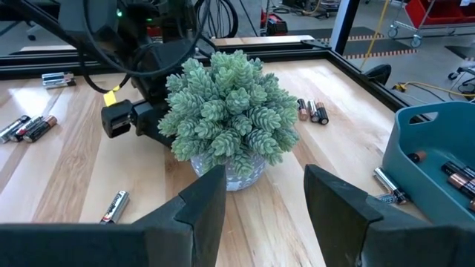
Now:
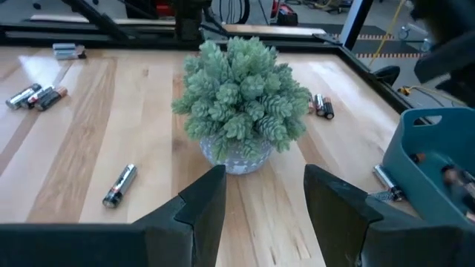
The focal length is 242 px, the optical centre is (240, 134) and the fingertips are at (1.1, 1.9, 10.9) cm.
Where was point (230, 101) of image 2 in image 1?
[216, 117]
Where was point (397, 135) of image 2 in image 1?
[394, 135]
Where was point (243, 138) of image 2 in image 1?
[232, 154]
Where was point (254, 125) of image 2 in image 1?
[243, 140]
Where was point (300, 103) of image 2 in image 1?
[289, 113]
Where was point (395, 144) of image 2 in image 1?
[393, 144]
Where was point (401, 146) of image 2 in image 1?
[398, 146]
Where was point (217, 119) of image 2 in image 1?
[205, 137]
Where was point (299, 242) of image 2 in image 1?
[302, 257]
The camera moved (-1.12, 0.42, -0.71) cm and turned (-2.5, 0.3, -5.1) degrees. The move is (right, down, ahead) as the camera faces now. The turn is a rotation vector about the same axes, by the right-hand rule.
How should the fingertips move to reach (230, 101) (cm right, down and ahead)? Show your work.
Match in image 1: (216, 117)
Lens distortion: small
With the camera's turn undone = (216, 117) rotated by (2.5, -0.3, 5.1) degrees = (217, 104)
Parallax in x = 217 − 230 = -13 px
Pixels from centre = 217 − 240 = -23 px
Depth = (focal length × move right − pixels from centre × move ahead) ÷ parallax = (242 × (-1.12) − (-23) × (-0.71)) ÷ (-13) = (-271.04 − 16.33) ÷ (-13) = -287.37 ÷ (-13) = 22.1 cm
Right of the camera = (x − centre x) × depth ÷ focal length = (230 − 240) × 22.1 ÷ 242 = -0.9 cm
Down from the camera = (y − centre y) × depth ÷ focal length = (101 − 134) × 22.1 ÷ 242 = -3.0 cm
From the fingertips = (right, down, depth) − fingertips = (-0.9, -3.0, 22.1) − (1.1, 1.9, 10.9) = (-2.0, -4.9, 11.2) cm
Between the fingers? no
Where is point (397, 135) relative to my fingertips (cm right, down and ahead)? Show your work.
Match in image 1: (394, 135)
Lens distortion: small
With the camera's turn undone = (394, 135) rotated by (2.5, -0.3, 5.1) degrees = (392, 138)
Parallax in x = 392 − 397 = -5 px, too small to triangulate
Estimated depth ≈ 29.5 cm
Right of the camera ≈ 19.3 cm
Down from the camera ≈ 0.0 cm
From the fingertips = (right, down, depth) − fingertips = (19.3, 0.0, 29.5) − (1.1, 1.9, 10.9) = (18.2, -1.9, 18.6) cm
Between the fingers? no
